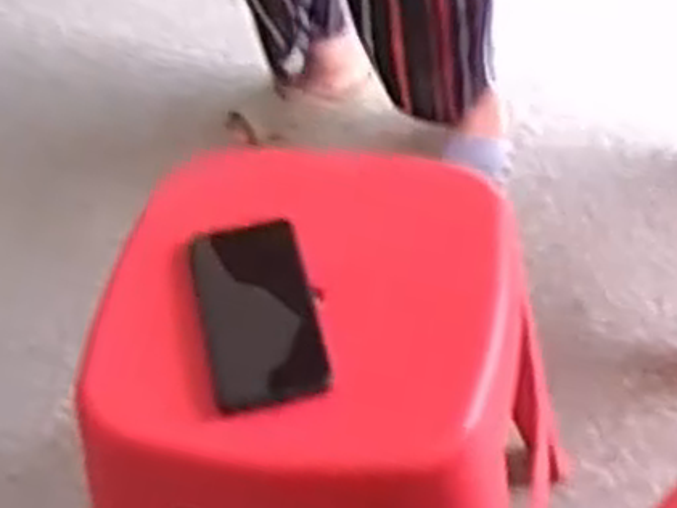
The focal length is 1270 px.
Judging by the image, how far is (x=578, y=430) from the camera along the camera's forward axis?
1.33 meters

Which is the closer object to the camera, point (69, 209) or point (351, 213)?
point (351, 213)

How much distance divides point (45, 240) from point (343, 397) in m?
1.06

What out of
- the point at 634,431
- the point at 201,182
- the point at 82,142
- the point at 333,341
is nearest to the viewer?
the point at 333,341

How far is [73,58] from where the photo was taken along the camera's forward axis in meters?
1.78

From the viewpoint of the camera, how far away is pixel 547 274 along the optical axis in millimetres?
1497

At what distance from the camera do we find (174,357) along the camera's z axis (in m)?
0.87

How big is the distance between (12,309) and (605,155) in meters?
0.81

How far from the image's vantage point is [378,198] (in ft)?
3.11

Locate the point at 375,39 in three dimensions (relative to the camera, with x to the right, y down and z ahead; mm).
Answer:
(41, -241, 1417)

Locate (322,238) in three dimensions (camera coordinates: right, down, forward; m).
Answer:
(-0.011, -0.011, 0.924)

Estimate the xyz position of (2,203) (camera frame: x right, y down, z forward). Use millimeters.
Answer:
(-465, -71, 1798)

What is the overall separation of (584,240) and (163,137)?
632 mm

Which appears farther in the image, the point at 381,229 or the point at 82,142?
the point at 82,142

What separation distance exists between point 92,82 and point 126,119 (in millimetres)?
68

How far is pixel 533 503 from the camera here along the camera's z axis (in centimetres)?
105.3

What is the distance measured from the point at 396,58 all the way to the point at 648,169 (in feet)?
1.18

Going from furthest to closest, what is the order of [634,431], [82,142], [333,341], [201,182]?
[82,142]
[634,431]
[201,182]
[333,341]

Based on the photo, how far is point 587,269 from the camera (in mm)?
1493

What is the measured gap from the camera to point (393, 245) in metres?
0.92

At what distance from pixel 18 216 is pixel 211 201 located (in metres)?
0.93

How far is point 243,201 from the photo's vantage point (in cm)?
94.4

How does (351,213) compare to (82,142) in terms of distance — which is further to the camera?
(82,142)
